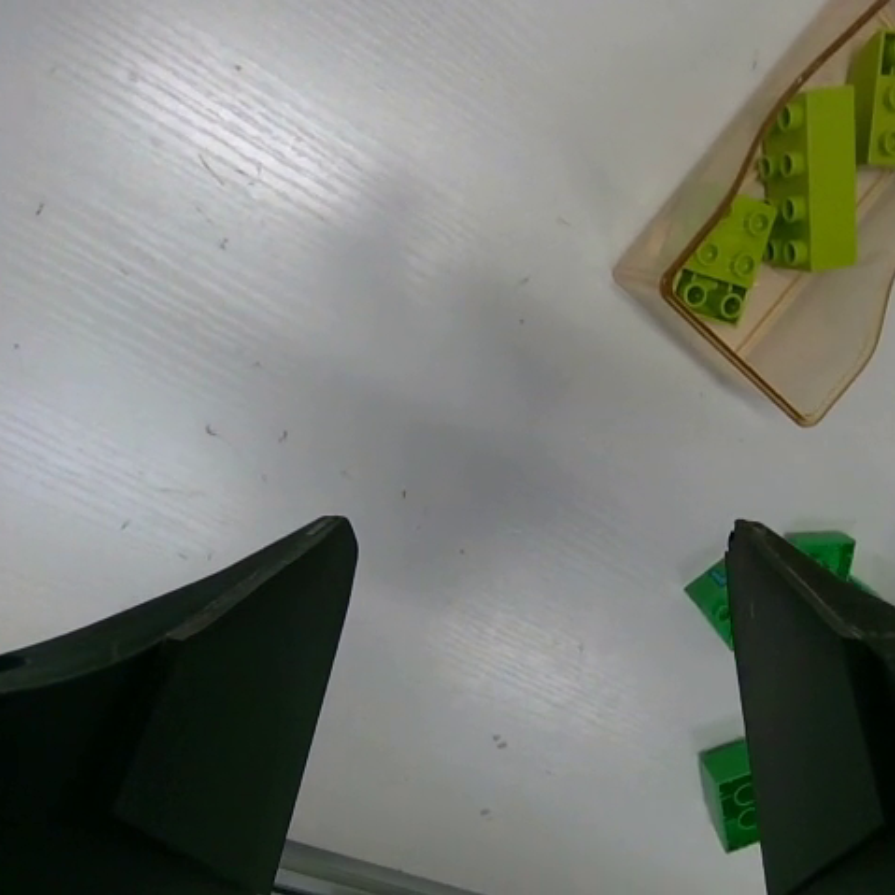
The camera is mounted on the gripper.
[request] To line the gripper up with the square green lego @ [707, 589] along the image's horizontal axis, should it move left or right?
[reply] right
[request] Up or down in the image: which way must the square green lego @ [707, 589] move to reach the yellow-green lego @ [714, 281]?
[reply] up
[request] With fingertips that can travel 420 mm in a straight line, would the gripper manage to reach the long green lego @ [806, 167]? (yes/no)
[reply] yes
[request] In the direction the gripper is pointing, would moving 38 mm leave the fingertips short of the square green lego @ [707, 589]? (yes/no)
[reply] yes
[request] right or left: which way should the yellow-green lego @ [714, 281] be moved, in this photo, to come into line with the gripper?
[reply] left
